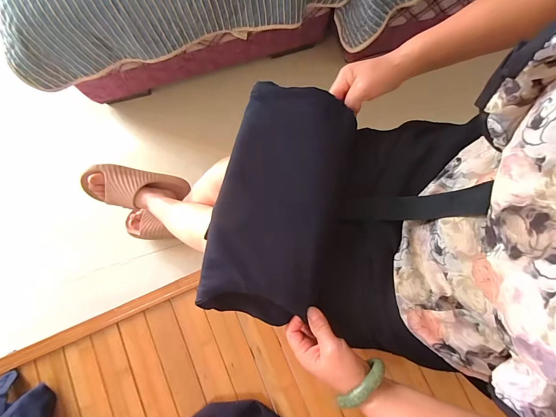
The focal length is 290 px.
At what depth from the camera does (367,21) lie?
2.187 feet

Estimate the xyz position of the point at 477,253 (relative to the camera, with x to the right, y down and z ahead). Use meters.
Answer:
(0.208, 0.047, 0.300)

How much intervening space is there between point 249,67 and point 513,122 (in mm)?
768

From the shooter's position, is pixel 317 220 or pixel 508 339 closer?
pixel 508 339

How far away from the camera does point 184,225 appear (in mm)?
563

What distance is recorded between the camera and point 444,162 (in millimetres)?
379

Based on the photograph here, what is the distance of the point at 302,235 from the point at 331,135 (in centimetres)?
14.4

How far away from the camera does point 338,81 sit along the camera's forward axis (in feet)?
1.307

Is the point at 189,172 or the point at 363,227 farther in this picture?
the point at 189,172

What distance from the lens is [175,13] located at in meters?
0.596

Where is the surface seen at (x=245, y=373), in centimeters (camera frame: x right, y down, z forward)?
(-5.5, 27.4, 47.9)

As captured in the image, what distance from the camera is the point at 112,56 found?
2.100 ft

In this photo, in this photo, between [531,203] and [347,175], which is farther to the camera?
[347,175]

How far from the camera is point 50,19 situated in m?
0.543

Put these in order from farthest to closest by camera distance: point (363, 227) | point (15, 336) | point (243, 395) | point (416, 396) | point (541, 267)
point (15, 336) → point (243, 395) → point (363, 227) → point (416, 396) → point (541, 267)

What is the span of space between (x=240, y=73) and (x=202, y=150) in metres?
0.258

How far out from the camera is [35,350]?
473mm

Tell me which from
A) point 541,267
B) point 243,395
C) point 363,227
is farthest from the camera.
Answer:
point 243,395

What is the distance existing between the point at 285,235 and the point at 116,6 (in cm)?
55.2

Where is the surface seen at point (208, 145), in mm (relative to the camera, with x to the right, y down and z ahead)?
(-212, -191, 878)

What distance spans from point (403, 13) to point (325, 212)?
2.165 feet

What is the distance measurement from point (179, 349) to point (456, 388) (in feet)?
1.496

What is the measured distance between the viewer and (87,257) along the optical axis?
0.834m
